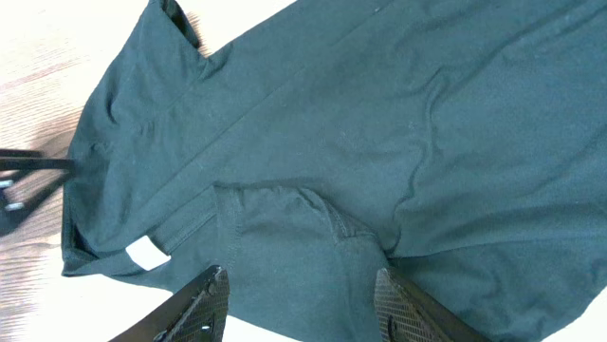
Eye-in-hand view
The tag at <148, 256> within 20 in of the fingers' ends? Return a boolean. True
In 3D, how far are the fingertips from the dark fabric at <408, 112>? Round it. The gap from the gripper tips to the dark fabric at <408, 112> is around 0.23 m.
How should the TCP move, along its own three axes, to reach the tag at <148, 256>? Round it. Measured from the fingertips in the gripper frame, the tag at <148, 256> lies 0.16 m left, 0.14 m down and 0.18 m forward.
